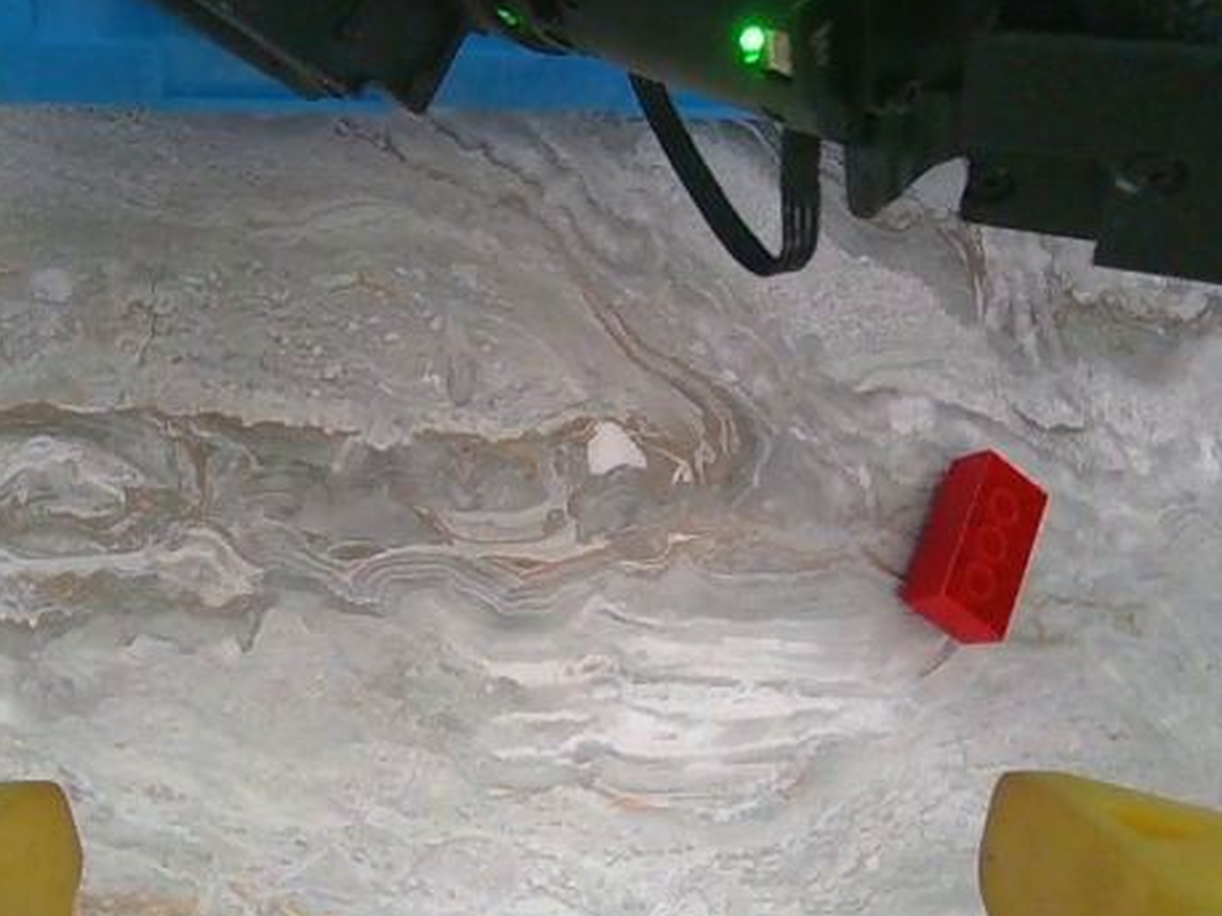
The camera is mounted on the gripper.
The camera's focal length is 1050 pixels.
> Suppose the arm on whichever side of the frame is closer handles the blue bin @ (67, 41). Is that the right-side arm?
no
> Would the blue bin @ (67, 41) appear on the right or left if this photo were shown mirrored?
right
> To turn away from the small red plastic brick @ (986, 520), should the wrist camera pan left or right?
left
